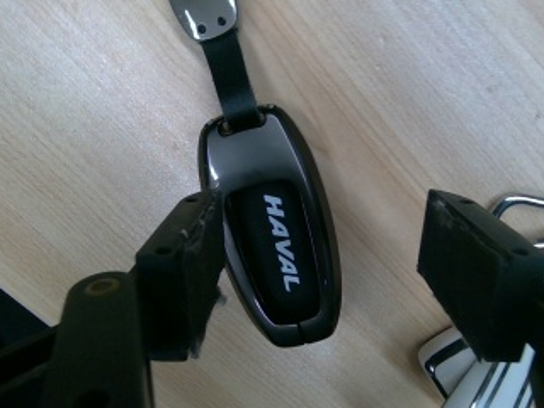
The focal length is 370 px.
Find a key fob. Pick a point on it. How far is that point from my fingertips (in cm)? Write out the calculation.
Where the fingertips would meet: pixel (322, 232), depth ≈ 11.2 cm
Key fob: pixel (257, 165), depth ≈ 11.7 cm
Ahead = object depth − fingertip depth = 11.7 − 11.2 = 0.5 cm
Right of the fingertips ≈ -2.0 cm
Down from the fingertips ≈ -2.1 cm
Total distance = √(ahead² + right² + down²) = √(0.5² + (-2.0)² + (-2.1)²) = 2.9 cm
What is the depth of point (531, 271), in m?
0.069
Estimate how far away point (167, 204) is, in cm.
13.9
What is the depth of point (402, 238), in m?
0.143
